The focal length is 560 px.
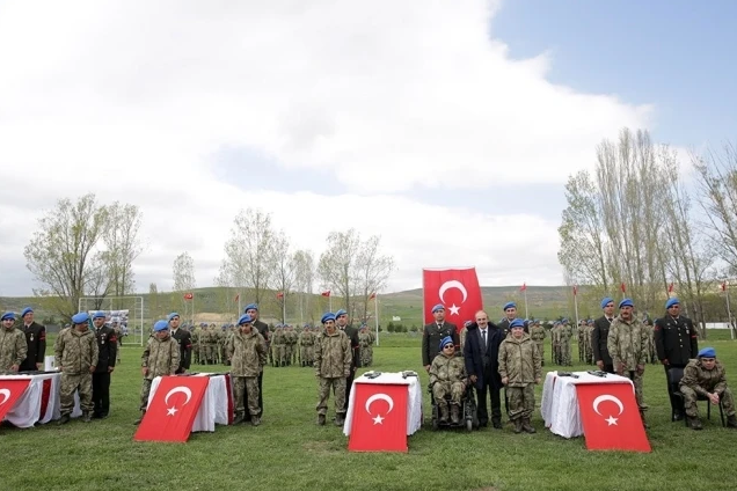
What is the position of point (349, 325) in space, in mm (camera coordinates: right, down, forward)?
(-350, 1466, 10140)

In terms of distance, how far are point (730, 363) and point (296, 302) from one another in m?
36.9

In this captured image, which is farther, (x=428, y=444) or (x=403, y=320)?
(x=403, y=320)

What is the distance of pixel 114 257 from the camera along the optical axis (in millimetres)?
44012

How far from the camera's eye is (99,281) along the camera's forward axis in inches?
1706

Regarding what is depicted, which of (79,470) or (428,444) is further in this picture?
(428,444)

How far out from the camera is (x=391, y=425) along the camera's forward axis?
7.68 meters

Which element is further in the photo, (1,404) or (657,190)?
(657,190)

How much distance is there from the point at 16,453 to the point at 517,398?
7134 mm

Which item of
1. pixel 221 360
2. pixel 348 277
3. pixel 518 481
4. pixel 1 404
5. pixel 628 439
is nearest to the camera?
pixel 518 481

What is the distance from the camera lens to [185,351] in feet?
33.6

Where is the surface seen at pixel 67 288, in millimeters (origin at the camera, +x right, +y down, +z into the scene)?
(-22862, 3313, 42100)

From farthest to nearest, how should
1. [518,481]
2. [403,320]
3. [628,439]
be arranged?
1. [403,320]
2. [628,439]
3. [518,481]

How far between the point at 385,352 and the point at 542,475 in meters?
24.9

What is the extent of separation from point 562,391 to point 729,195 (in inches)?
1475

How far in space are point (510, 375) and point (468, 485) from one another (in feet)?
10.4

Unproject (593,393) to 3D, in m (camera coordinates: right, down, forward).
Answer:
(3.12, 2.05, 7.80)

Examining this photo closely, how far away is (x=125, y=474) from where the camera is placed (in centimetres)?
634

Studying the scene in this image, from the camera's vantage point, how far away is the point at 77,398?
1022cm

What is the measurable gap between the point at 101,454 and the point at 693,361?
8740 millimetres

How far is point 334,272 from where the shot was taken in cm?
4522

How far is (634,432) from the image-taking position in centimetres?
730

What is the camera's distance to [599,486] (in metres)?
5.68
